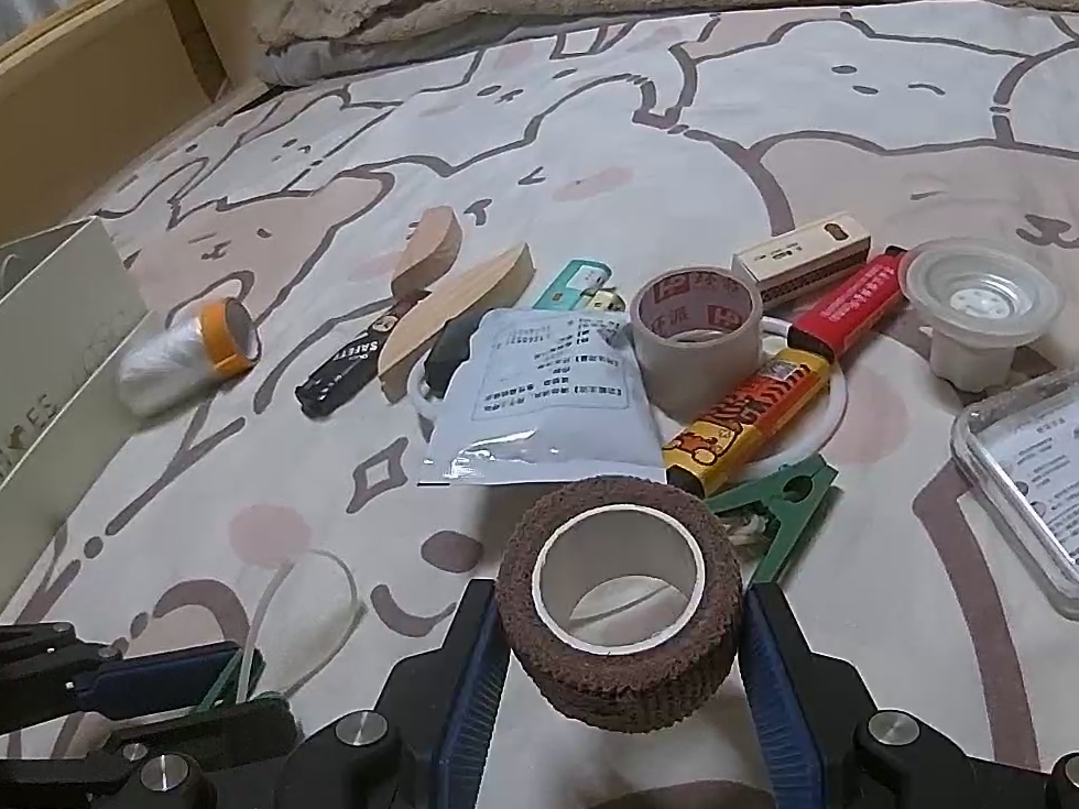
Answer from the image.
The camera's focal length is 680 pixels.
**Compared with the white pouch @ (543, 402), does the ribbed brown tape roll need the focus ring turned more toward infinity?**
No.

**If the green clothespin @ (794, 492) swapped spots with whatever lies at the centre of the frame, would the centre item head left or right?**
Right.

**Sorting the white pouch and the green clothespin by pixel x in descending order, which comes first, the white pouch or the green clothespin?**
The green clothespin.

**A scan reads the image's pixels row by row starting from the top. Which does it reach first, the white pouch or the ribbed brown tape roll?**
The white pouch.

